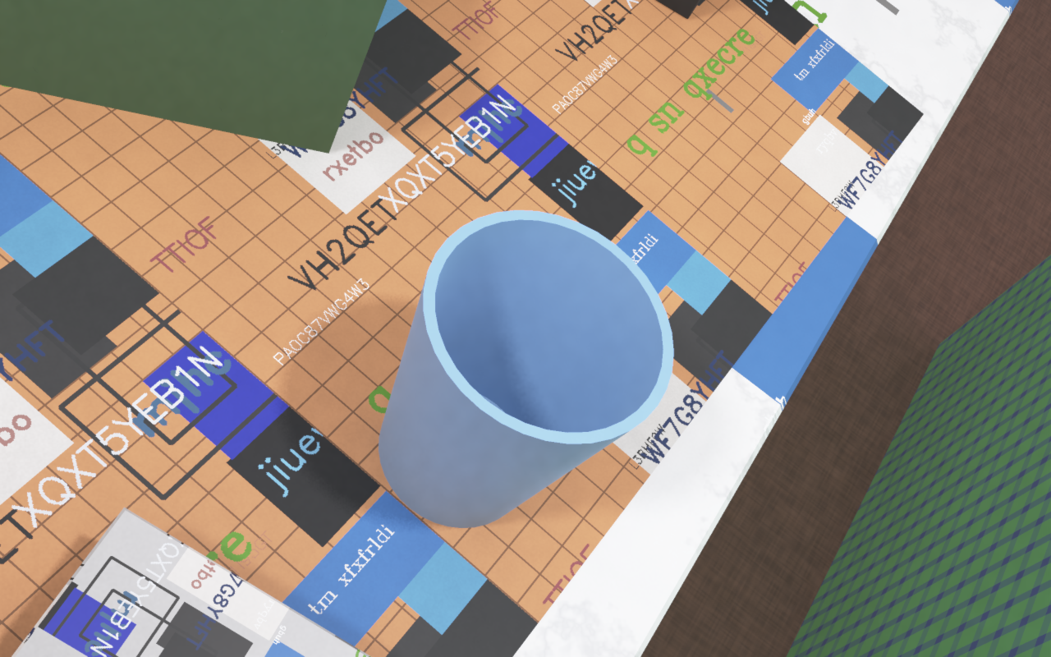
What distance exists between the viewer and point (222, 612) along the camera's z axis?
0.312 m

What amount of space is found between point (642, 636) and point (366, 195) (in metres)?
0.165

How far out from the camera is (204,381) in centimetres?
37.2

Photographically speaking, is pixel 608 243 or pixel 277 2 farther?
pixel 277 2

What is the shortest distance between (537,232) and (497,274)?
0.062ft

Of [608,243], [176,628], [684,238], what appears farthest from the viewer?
[684,238]

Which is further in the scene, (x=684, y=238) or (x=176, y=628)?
(x=684, y=238)

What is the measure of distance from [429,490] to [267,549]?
46 millimetres

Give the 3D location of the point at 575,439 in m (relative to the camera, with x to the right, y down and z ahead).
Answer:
(0.012, 0.026, 0.310)

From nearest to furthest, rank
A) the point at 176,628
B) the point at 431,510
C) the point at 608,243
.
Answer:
the point at 176,628 → the point at 608,243 → the point at 431,510

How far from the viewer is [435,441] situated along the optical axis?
33.3cm

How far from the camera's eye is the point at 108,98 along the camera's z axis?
1.321ft

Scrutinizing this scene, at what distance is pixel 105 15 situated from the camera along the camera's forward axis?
0.373 m

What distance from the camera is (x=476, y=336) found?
1.234 ft

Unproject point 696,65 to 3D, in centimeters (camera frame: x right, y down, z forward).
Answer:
(6.7, -10.4, 51.4)

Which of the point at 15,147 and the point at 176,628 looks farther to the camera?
the point at 15,147

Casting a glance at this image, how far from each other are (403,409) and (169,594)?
0.246 feet

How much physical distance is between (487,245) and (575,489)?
94mm

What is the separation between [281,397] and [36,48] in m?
0.126

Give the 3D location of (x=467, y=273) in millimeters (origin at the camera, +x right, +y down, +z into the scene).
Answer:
(-15, -15, 347)

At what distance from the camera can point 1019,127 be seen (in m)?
2.075

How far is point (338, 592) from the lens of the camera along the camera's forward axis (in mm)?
354

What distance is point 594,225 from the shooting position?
453 millimetres
